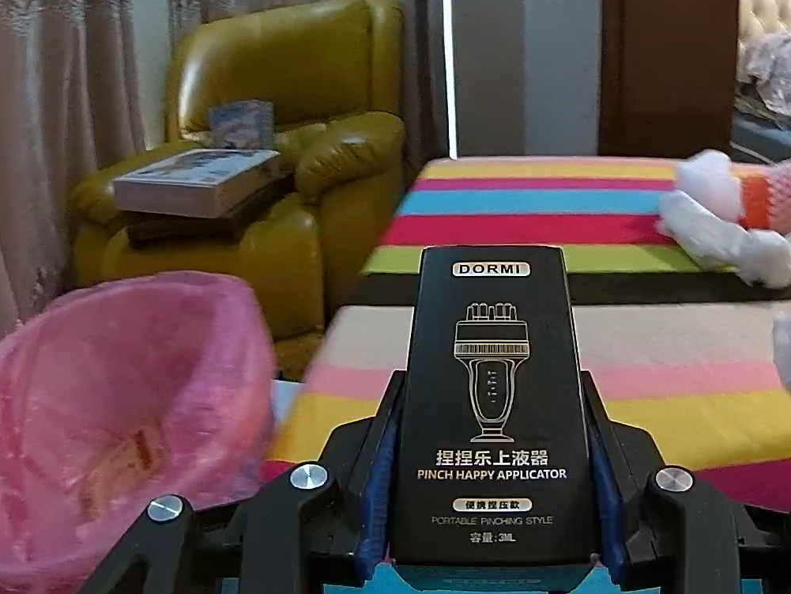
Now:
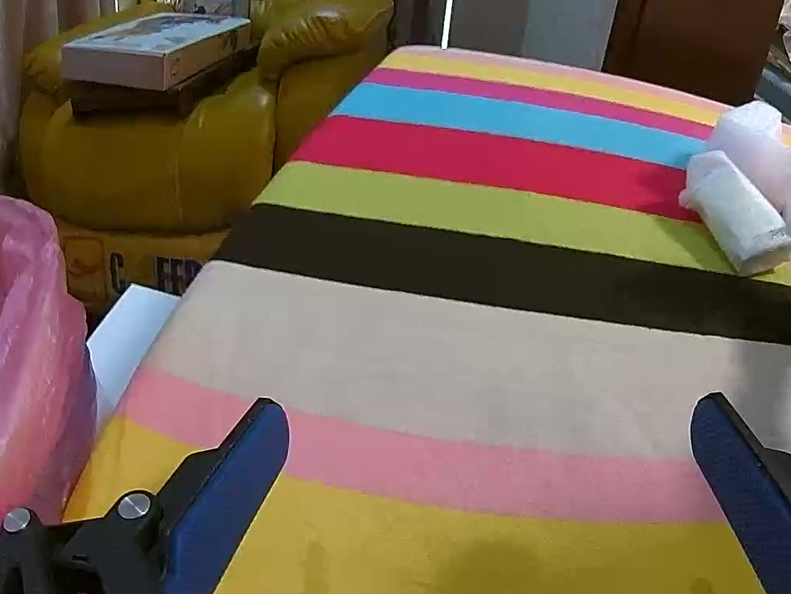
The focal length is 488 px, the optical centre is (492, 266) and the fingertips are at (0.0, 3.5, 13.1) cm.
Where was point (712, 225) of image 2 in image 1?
[680, 240]
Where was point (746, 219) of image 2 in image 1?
[699, 231]
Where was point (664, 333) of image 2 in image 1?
[653, 306]
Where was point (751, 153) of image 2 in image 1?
[703, 187]
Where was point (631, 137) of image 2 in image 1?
[620, 199]
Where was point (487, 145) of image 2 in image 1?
[515, 221]
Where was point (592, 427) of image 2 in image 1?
[613, 357]
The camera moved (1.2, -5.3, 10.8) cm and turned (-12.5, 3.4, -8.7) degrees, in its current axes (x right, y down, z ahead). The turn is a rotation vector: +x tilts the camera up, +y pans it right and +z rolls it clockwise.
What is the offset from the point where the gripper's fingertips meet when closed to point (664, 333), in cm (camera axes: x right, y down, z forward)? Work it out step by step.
In image 1: (653, 306)
Lens distortion: small
Corrected for the turn = (653, 306) rotated by (12.5, -3.4, 8.7) degrees = (622, 221)
Disparity in y = 221 - 333 = -112 px
Pixels from centre = 221 - 266 = -45 px
Depth = (focal length · move down - pixels from centre · move ahead) / disparity = (488 · (-5.3) - (-45) · 10.8) / (-112) = (-2586.4 - (-486)) / (-112) = -2100.4 / (-112) = 18.8 cm
Right of the camera ≈ 7.0 cm
Down from the camera ≈ 2.7 cm
From the fingertips = (right, down, depth) - fingertips = (7.0, 2.7, 18.8) - (0.0, 3.5, 13.1) = (7.0, -0.8, 5.7) cm
Between the fingers? no
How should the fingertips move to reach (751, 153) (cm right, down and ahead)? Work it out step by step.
In image 1: (703, 187)
Lens distortion: too large to triangulate
Depth by eye ≈ 26.3 cm
Right of the camera ≈ 15.9 cm
Down from the camera ≈ -6.9 cm
From the fingertips = (right, down, depth) - fingertips = (15.9, -6.9, 26.3) - (0.0, 3.5, 13.1) = (15.9, -10.4, 13.2) cm
Between the fingers? no
